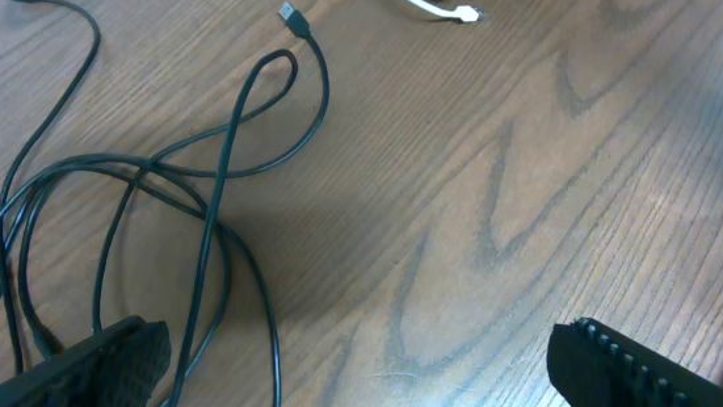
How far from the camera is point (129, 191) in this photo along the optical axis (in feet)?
1.073

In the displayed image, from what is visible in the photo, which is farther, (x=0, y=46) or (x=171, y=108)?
(x=0, y=46)

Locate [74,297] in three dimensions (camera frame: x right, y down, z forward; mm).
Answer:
(-207, 67, 305)

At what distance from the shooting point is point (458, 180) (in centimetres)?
31.4

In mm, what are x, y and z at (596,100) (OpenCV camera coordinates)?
(182, -80, 327)

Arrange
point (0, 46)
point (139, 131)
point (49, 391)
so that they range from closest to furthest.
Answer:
point (49, 391), point (139, 131), point (0, 46)

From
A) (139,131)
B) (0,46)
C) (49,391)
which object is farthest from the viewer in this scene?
(0,46)

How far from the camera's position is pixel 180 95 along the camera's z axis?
1.159 feet

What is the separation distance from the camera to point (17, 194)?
32.8 centimetres

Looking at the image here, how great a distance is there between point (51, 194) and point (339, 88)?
0.242 m

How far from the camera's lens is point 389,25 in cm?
36.2

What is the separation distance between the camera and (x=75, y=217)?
32.4 cm

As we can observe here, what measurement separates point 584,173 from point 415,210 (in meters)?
0.127

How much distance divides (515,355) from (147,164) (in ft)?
0.985

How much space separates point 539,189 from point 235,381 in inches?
9.77

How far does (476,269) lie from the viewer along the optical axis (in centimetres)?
29.4

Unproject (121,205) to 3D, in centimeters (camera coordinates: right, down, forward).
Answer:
(-18.4, 0.1, 32.4)

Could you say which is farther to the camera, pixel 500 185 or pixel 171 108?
pixel 171 108

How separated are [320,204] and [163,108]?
0.160 m

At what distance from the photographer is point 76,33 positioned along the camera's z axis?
38.1cm

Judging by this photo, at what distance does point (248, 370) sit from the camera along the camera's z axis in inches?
11.12

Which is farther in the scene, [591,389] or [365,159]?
[365,159]

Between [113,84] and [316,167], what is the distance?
198 mm
